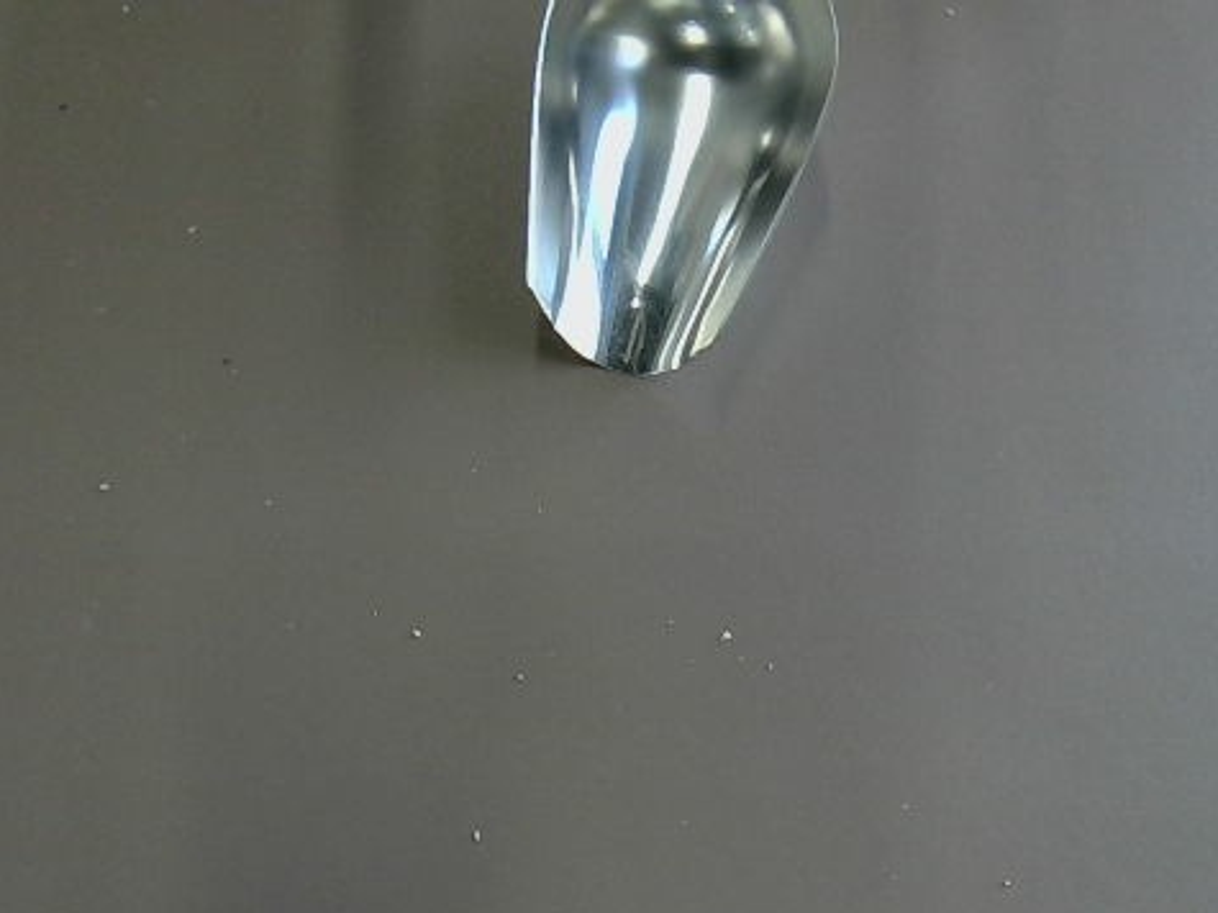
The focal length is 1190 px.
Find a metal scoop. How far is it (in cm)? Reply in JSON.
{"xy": [680, 108], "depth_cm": 40.3}
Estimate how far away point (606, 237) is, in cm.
39.6
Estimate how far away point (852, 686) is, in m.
0.392
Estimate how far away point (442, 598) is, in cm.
39.5
